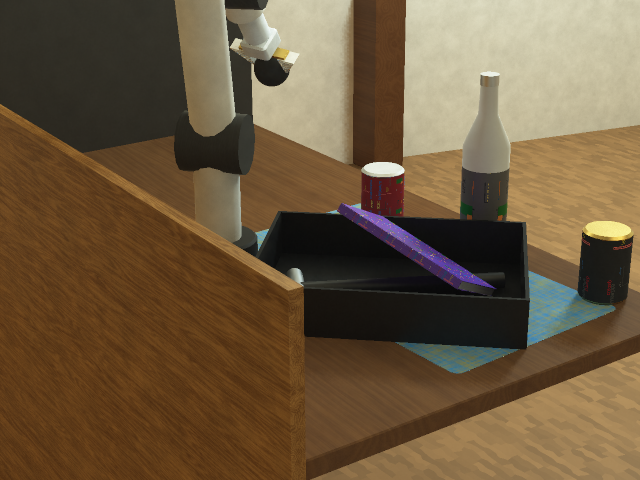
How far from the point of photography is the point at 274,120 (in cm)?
431.5

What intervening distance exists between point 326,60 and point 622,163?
118.8 centimetres

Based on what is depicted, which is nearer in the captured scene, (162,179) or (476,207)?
(476,207)

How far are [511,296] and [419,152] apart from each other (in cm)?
283.0

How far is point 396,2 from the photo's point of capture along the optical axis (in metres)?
4.213

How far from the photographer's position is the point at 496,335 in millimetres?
1641

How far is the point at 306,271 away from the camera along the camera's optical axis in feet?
6.208

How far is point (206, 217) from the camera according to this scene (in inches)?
74.85

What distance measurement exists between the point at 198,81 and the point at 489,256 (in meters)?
0.542

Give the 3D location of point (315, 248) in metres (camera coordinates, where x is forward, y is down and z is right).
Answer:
(1.953, 0.014, -0.007)

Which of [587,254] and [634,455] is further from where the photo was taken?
[634,455]

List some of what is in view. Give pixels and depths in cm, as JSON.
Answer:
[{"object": "book", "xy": [417, 250], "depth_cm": 171.2}, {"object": "ball", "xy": [269, 72], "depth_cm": 216.3}]

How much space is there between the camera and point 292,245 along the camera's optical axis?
6.419 ft

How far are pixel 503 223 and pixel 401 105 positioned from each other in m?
2.525

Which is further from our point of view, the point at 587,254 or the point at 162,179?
the point at 162,179

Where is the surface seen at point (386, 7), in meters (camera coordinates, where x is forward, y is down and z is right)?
(4.194, -0.821, 0.235)

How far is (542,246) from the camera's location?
3721 mm

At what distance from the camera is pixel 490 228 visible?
1896mm
